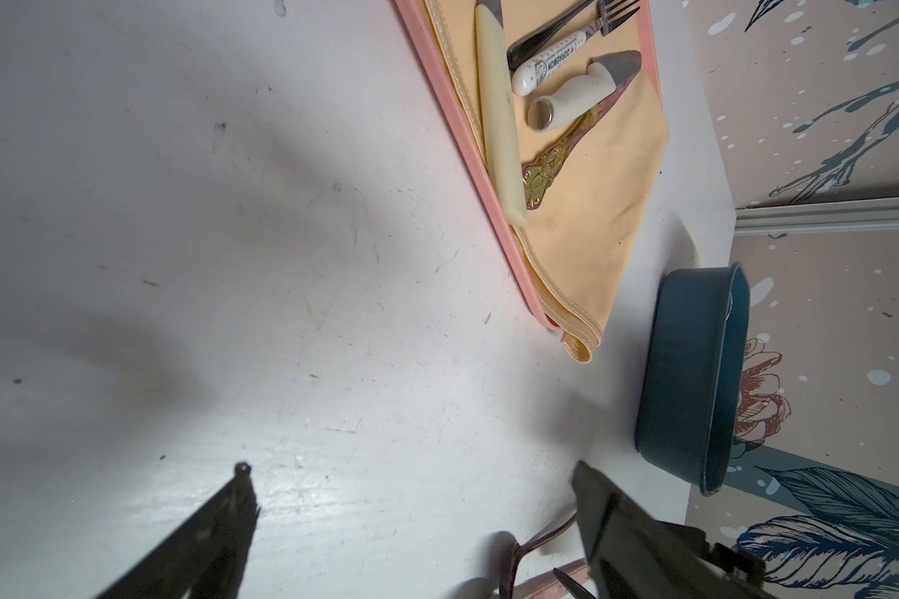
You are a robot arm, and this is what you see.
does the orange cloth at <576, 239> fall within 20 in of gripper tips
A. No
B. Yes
B. Yes
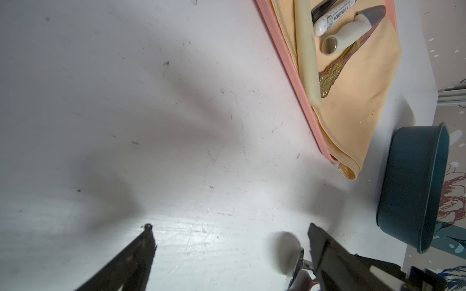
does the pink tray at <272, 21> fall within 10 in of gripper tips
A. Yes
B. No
A. Yes
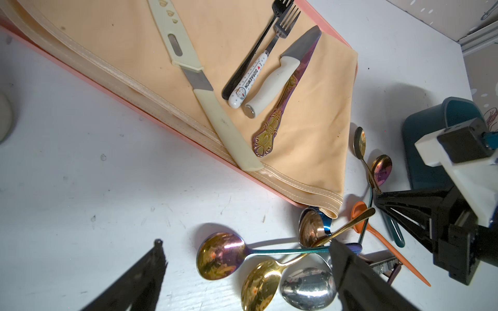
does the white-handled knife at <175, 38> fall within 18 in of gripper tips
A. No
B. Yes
B. Yes
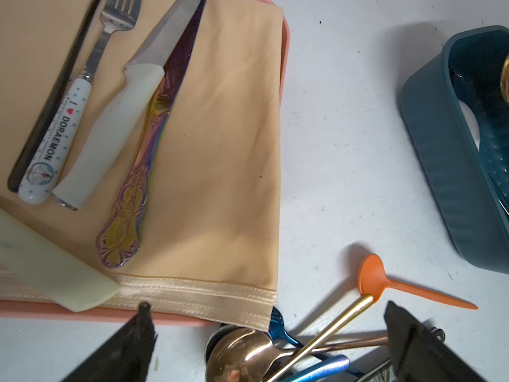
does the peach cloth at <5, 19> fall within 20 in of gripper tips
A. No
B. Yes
B. Yes
